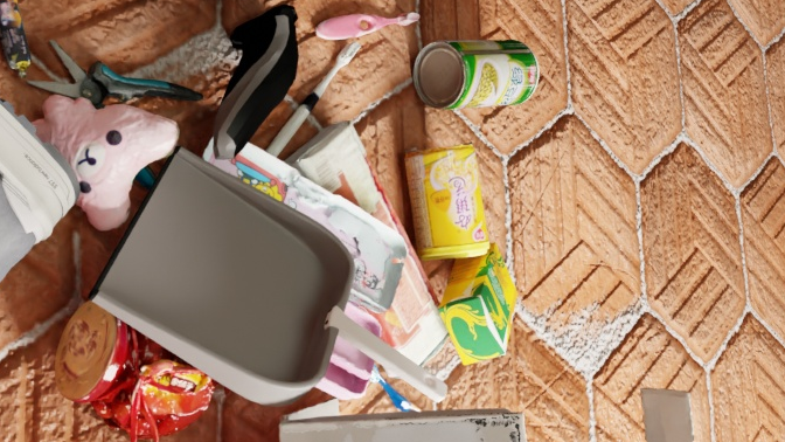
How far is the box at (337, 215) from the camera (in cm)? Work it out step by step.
Edges: (243, 148), (363, 391)
Real size ≈ 21.6 cm
Apparent size = √((363 - 243)² + (391 - 148)²) = 271 px
Focal length ≈ 1070 px
Distance = focal length · real size / apparent size = 1070 · 21.6 / 271 = 85.3 cm
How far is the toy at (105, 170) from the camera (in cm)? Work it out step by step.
Edges: (46, 97), (147, 166)
Real size ≈ 8.7 cm
Apparent size = √((147 - 46)² + (166 - 97)²) = 122 px
Distance = focal length · real size / apparent size = 1070 · 8.7 / 122 = 76.3 cm
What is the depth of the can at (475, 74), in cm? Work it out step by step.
Edges: (412, 75), (539, 71)
Real size ≈ 12.6 cm
Apparent size = √((539 - 412)² + (75 - 71)²) = 127 px
Distance = focal length · real size / apparent size = 1070 · 12.6 / 127 = 106.2 cm
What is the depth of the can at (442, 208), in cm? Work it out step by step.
Edges: (442, 148), (455, 259)
Real size ≈ 10.4 cm
Apparent size = √((455 - 442)² + (259 - 148)²) = 112 px
Distance = focal length · real size / apparent size = 1070 · 10.4 / 112 = 99.4 cm
